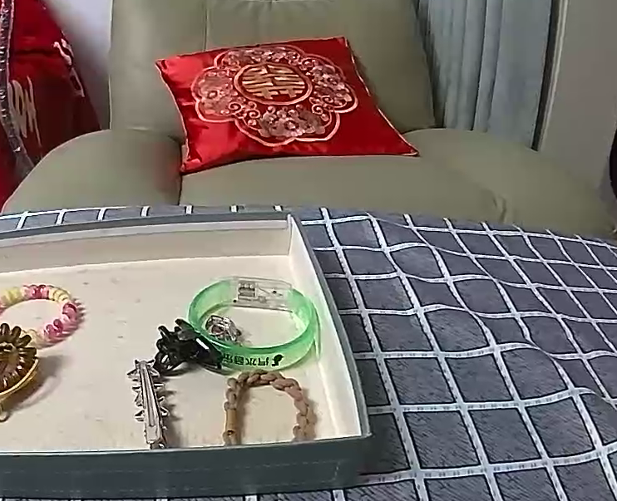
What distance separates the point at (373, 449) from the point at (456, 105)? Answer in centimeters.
They're about 119.8 centimeters apart.
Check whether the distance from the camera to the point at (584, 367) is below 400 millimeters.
yes
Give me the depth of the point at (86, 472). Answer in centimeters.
17.6 centimeters or so.
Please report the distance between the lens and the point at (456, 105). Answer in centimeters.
It's roughly 126.8 centimeters from the lens.
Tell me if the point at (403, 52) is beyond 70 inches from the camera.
no
